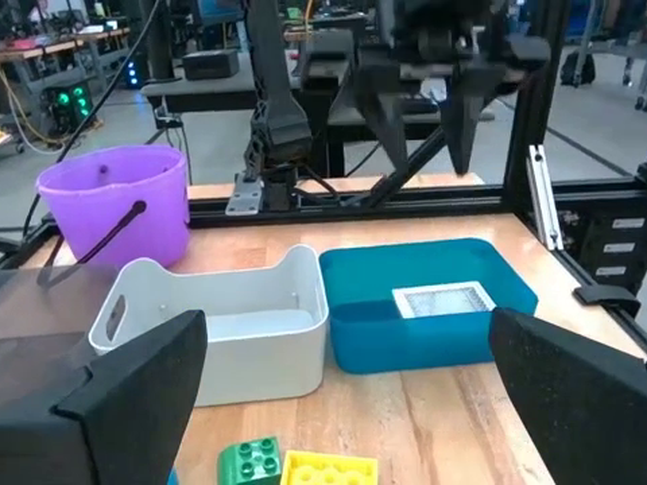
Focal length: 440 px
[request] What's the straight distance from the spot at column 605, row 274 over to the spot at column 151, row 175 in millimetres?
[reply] 727
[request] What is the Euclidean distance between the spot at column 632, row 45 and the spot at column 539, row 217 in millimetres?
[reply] 4964
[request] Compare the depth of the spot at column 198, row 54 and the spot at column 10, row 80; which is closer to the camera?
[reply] spot at column 198, row 54
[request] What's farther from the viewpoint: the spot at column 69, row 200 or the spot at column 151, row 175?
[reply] spot at column 151, row 175
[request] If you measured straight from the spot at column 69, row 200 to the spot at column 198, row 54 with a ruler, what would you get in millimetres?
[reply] 651
